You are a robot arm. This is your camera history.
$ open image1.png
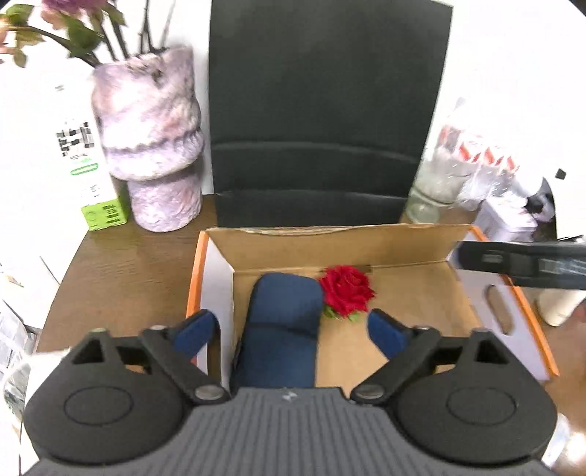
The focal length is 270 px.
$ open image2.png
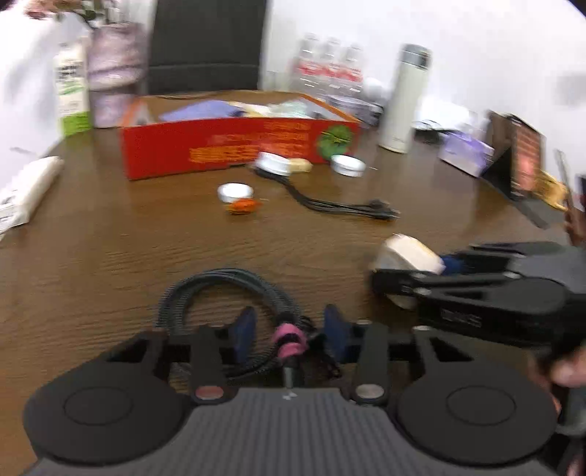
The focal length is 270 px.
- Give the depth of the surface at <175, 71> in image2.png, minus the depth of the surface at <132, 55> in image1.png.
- 25.6 cm
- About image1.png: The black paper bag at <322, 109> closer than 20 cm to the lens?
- no
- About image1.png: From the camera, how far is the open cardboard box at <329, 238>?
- 28.4 cm
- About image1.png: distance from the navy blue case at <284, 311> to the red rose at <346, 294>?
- 6.8 cm
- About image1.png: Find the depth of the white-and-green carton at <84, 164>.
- 27.6 cm
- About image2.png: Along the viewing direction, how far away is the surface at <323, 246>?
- 24.5 cm
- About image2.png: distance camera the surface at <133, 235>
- 22.3 cm
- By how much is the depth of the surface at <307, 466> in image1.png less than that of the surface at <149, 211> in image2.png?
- 21.6 cm
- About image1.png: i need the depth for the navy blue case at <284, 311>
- 24.7 cm
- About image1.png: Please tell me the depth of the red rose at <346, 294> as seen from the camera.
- 27.1 cm
